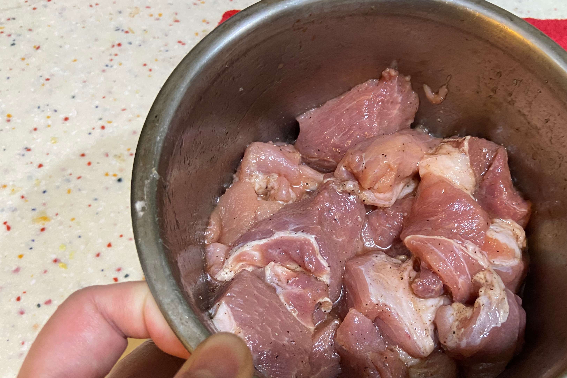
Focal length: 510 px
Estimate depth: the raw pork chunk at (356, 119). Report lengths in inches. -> 7.9 in from the camera.
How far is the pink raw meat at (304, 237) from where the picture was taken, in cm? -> Maybe 16.8 cm.
